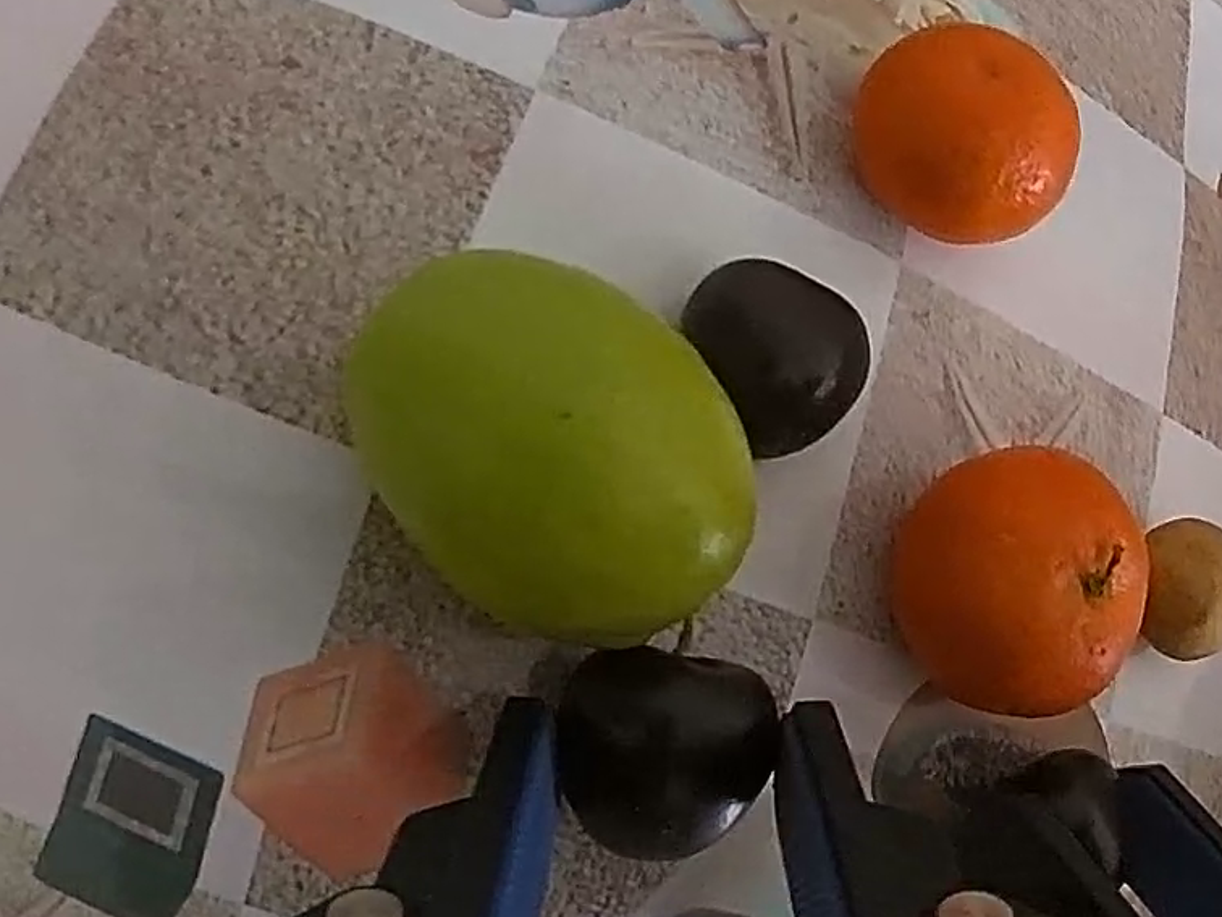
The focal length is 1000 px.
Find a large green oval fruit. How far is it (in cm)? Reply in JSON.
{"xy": [552, 443], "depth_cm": 10.1}
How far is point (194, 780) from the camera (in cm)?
11.2
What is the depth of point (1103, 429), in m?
0.17
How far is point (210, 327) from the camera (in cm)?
12.1
